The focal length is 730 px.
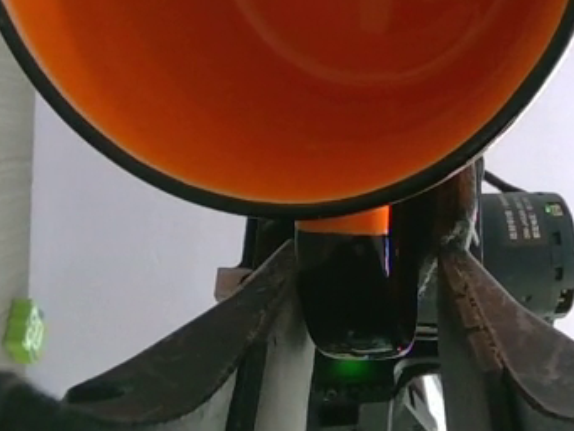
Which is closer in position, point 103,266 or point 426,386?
point 426,386

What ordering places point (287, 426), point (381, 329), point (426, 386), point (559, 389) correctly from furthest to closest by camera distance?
point (426, 386), point (381, 329), point (287, 426), point (559, 389)

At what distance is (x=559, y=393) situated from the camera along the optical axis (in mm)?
69

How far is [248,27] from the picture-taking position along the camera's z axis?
0.15 metres

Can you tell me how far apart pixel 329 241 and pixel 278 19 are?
5.4 cm

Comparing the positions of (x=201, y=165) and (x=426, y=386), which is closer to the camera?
(x=201, y=165)

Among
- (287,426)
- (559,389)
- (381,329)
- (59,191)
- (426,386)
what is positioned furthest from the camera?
(59,191)

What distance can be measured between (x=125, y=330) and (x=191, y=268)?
100 mm

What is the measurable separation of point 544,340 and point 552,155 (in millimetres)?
833

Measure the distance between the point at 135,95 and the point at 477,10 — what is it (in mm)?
65

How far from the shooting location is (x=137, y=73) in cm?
12.6

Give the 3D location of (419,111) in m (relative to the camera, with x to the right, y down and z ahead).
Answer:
(0.024, -0.019, 0.131)

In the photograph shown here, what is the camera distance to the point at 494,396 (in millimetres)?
68

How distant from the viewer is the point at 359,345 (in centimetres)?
12.7

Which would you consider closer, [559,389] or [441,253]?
[559,389]

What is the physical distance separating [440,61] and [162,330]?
2.483ft

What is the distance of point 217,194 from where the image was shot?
109mm

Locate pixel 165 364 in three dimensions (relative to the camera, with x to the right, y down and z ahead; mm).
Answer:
(-13, 16, 85)

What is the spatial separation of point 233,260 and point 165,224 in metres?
0.09

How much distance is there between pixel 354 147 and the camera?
0.12 metres

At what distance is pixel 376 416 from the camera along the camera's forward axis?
329 mm

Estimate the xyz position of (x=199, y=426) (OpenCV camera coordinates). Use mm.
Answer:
(-6, 15, 56)

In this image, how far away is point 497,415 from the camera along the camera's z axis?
63mm
